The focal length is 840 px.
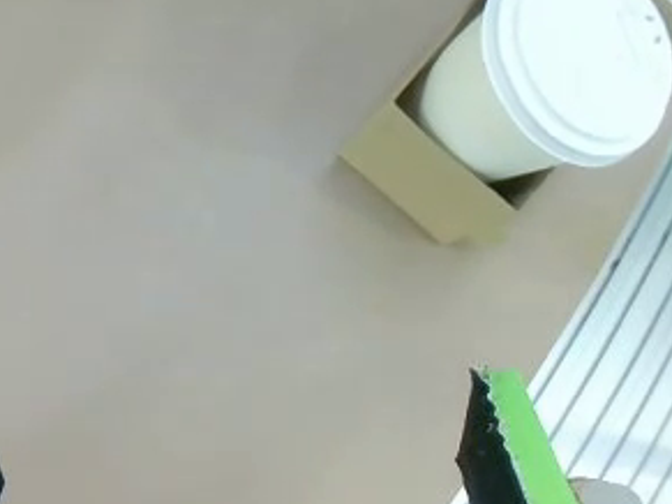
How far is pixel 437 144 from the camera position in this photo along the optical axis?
1.339 ft

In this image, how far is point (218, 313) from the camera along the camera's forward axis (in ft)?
1.46

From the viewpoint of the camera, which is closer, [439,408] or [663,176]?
[439,408]

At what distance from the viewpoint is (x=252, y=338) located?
447 mm

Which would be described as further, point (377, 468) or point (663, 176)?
point (663, 176)

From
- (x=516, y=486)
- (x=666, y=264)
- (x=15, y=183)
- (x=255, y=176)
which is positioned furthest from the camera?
(x=666, y=264)

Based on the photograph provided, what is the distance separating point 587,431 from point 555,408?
3.8cm

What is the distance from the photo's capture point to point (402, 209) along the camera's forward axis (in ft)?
1.58

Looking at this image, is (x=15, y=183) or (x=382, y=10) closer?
(x=15, y=183)

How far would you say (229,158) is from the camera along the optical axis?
0.46 metres

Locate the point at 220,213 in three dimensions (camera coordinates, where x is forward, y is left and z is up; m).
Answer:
(0.452, 0.062, 0.021)

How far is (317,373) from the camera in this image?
45.5 centimetres

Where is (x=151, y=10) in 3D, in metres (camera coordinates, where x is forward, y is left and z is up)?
(0.457, 0.104, 0.138)

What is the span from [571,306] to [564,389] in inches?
7.10

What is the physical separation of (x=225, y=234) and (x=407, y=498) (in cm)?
18.0

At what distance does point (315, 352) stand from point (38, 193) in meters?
0.17

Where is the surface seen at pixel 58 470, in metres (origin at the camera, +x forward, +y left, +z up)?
(0.408, 0.140, -0.115)

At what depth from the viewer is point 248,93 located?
0.47 meters

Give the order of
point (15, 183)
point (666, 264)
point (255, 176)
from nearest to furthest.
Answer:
point (15, 183)
point (255, 176)
point (666, 264)

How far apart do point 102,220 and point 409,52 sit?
0.21m

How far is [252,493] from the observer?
43.5 cm

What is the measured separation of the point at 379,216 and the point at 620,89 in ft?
0.59

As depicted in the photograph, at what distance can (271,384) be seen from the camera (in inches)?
17.59
